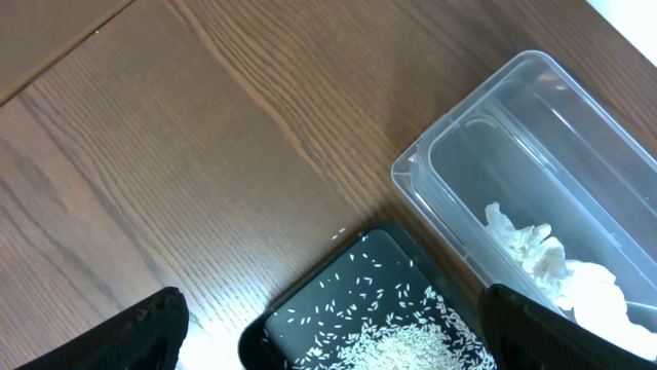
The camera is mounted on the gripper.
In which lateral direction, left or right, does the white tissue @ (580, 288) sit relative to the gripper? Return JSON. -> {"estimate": "right"}
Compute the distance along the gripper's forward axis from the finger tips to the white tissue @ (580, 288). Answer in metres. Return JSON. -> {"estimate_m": 0.157}
